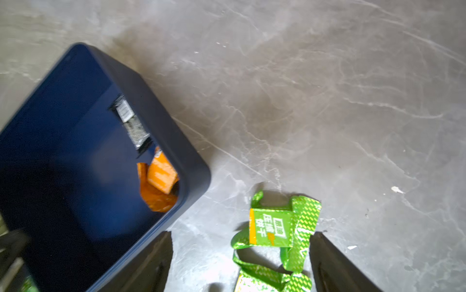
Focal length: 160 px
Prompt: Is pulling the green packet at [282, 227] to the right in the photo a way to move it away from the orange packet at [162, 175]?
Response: yes

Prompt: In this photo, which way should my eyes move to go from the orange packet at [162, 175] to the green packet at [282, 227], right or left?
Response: right

